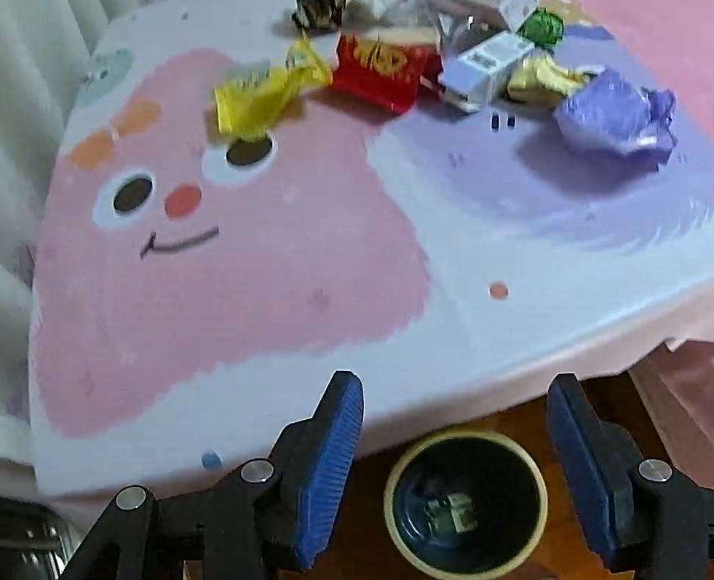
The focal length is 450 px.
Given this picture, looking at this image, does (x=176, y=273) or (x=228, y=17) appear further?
(x=228, y=17)

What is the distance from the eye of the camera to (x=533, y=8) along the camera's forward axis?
36.6cm

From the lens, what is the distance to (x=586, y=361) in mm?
287

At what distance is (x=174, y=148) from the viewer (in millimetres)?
364

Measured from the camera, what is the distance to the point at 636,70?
1.233 feet

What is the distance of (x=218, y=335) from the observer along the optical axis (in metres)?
0.279

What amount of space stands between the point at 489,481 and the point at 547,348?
23.17 inches

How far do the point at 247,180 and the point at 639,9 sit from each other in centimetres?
97.9

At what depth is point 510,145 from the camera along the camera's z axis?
331 millimetres

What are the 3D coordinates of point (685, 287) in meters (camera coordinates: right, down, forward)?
(0.236, 0.000, 0.262)

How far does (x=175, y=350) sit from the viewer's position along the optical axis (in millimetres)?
277

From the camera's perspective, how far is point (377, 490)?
822 mm

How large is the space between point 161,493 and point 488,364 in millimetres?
229

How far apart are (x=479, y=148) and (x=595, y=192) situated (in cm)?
9.9

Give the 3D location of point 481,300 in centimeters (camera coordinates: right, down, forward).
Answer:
(7.8, 0.7, 27.3)

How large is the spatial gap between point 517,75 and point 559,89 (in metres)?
0.040

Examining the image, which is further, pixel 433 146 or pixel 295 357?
pixel 433 146

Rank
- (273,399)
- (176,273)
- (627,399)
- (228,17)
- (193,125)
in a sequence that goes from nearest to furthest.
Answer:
1. (273,399)
2. (176,273)
3. (193,125)
4. (228,17)
5. (627,399)

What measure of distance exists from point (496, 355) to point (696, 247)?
191 mm

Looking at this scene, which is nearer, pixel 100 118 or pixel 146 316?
pixel 146 316

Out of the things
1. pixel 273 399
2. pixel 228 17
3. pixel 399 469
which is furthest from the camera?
pixel 399 469

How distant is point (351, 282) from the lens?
0.287 m

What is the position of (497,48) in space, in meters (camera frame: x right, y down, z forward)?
(0.117, -0.219, 0.347)
